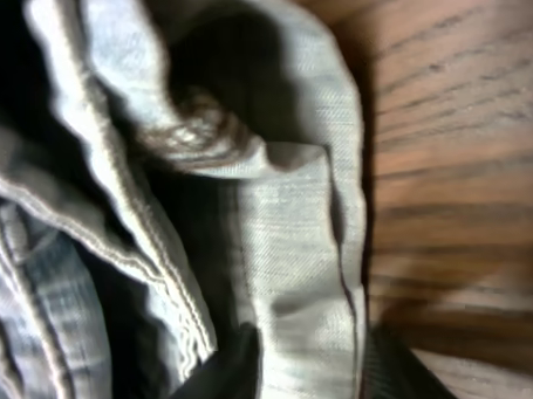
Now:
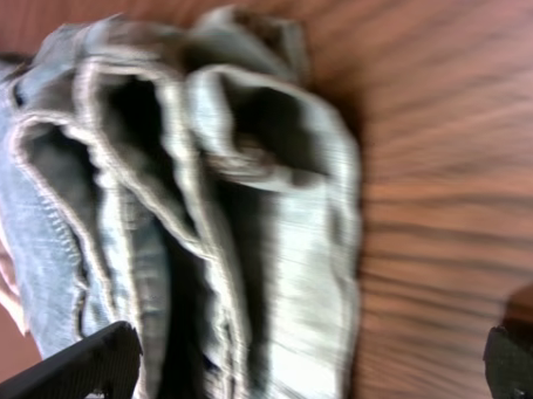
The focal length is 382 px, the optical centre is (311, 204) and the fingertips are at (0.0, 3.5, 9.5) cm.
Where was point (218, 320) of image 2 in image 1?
[180, 362]
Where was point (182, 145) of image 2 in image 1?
[85, 111]
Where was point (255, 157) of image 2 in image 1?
[209, 123]
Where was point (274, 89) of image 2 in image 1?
[235, 1]
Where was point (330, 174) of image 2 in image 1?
[322, 144]
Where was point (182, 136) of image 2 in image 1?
[82, 94]
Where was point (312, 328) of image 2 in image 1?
[306, 357]
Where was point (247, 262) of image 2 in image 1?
[206, 281]
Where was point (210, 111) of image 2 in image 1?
[122, 42]
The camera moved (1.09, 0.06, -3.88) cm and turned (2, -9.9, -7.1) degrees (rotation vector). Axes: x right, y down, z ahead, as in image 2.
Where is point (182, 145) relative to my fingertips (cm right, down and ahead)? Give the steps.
Match in image 1: (85, 111)
Lens distortion: small
Without the rotation = (85, 111) rotated by (-2, 9.9, 7.1) degrees = (179, 111)
Parallax in y = 111 - 145 = -34 px
Pixels from centre = 111 - 204 = -93 px
Depth = (focal length * move down - pixels from centre * move ahead) / parallax = (382 * 0.06 - (-93) * (-3.88)) / (-34) = (22.92 - 360.84) / (-34) = -337.92 / (-34) = 9.9 cm
Right of the camera = (x - centre x) * depth / focal length = (182 - 311) * 9.9 / 382 = -3.3 cm
Down from the camera = (y - centre y) * depth / focal length = (145 - 204) * 9.9 / 382 = -1.5 cm
Offset = (right, down, depth) - fingertips = (-3.3, -1.5, 9.9) - (0.0, 3.5, 9.5) = (-3.3, -5.0, 0.4) cm
Is that point where the fingertips would close? no
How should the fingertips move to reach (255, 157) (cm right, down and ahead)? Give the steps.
Match in image 1: (209, 123)
Lens distortion: small
Without the rotation = (209, 123) rotated by (-2, 9.9, 7.1) degrees = (287, 131)
Parallax in x = 287 - 255 = 32 px
Pixels from centre = 287 - 311 = -24 px
Depth = (focal length * move right - pixels from centre * move ahead) / parallax = (382 * 1.09 - (-24) * (-3.88)) / 32 = (416.38 - 93.12) / 32 = 323.26 / 32 = 10.1 cm
Right of the camera = (x - centre x) * depth / focal length = (255 - 311) * 10.1 / 382 = -1.5 cm
Down from the camera = (y - centre y) * depth / focal length = (157 - 204) * 10.1 / 382 = -1.2 cm
Offset = (right, down, depth) - fingertips = (-1.5, -1.2, 10.1) - (0.0, 3.5, 9.5) = (-1.5, -4.7, 0.6) cm
Is that point where the fingertips would close? no
